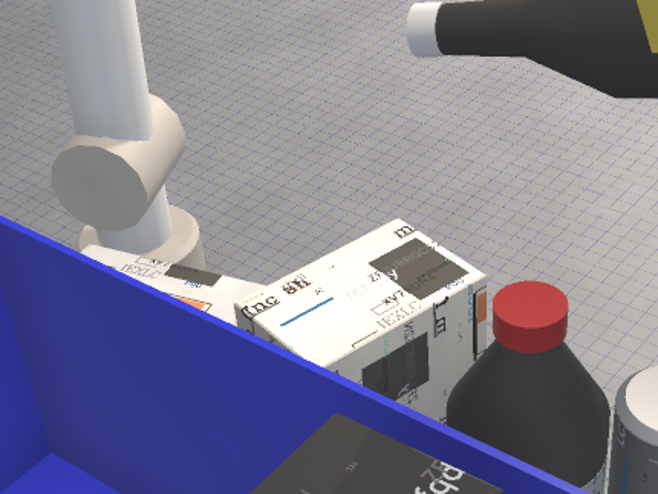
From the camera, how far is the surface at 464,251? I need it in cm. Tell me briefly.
I'd say 86.4 centimetres.
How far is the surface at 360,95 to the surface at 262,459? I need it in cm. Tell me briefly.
The distance is about 50.9 centimetres.
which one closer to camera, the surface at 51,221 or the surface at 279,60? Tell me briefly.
The surface at 51,221 is the nearer one.
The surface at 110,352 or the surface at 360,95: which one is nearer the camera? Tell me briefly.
The surface at 110,352 is nearer the lens.
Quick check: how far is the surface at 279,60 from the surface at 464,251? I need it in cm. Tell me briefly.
Roughly 31.6 centimetres.
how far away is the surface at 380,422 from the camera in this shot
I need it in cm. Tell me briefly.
About 51.2 centimetres from the camera.
